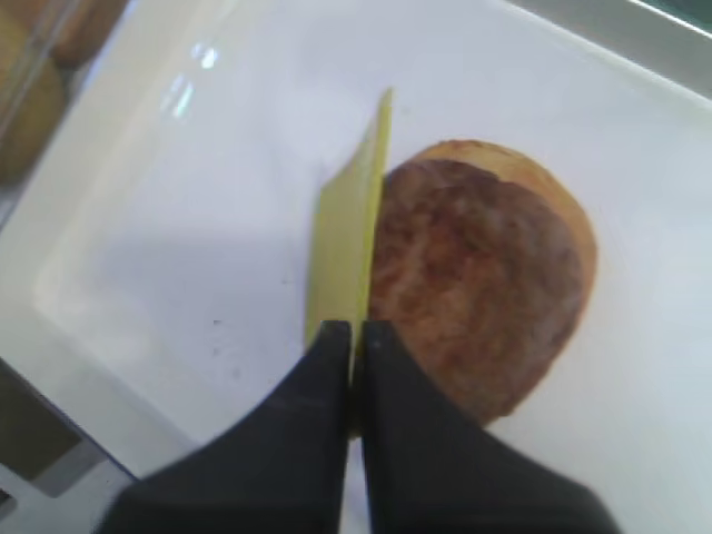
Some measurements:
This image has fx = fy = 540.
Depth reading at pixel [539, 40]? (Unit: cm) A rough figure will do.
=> It's about 22 centimeters away.
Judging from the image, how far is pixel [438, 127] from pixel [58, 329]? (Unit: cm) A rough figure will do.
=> That's roughly 20 centimeters.
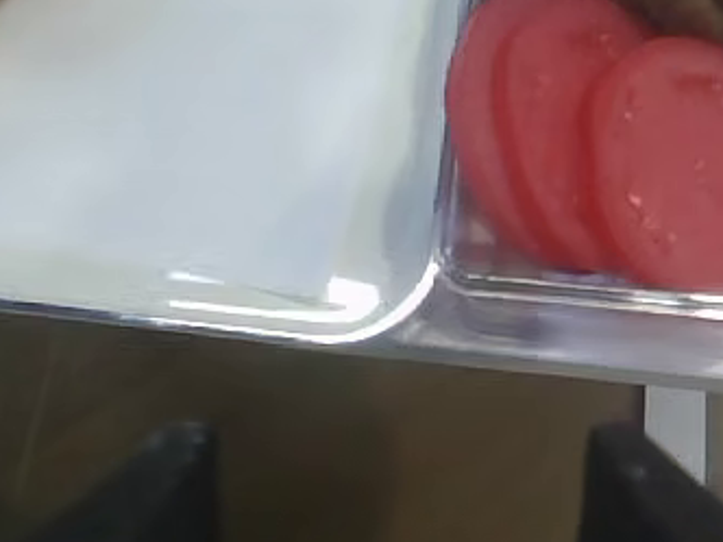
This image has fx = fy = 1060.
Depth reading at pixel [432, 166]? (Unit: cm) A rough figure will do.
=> It's about 32 centimeters away.
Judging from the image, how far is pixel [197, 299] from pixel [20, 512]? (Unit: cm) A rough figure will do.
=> That's roughly 96 centimeters.
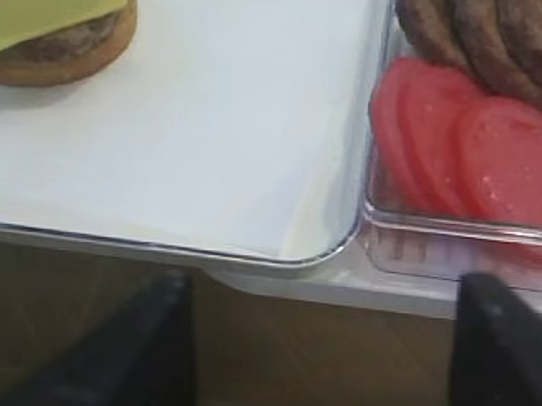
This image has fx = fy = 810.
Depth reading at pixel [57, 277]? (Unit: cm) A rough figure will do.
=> It's about 136 centimeters away.
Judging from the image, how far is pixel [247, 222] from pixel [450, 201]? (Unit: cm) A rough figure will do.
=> That's roughly 9 centimeters.
